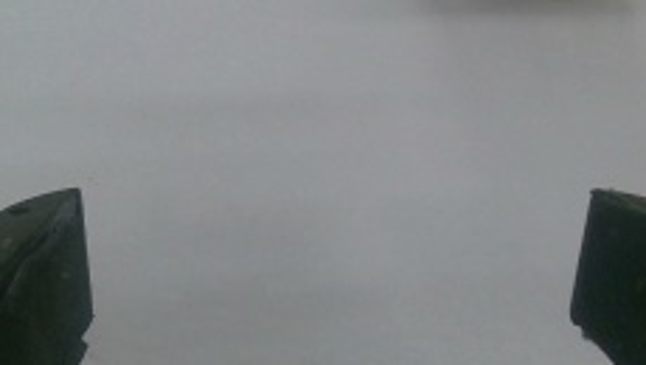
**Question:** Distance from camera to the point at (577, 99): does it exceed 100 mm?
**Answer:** Yes.

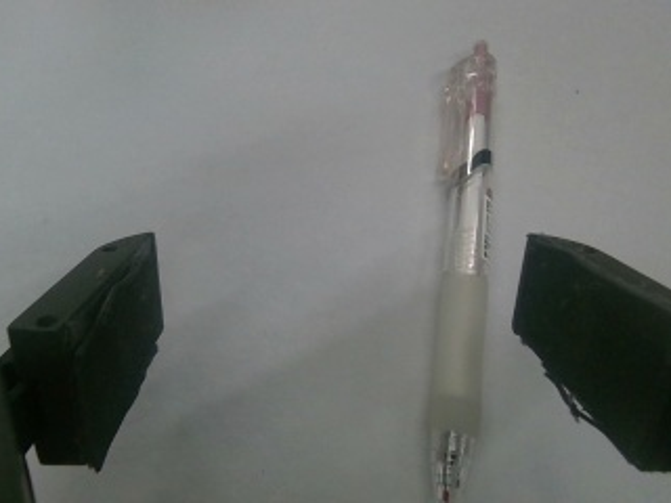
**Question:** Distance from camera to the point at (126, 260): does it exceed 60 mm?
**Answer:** Yes.

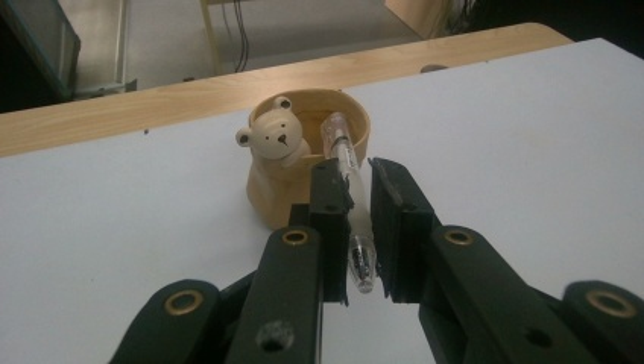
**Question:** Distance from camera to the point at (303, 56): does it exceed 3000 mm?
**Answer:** No.

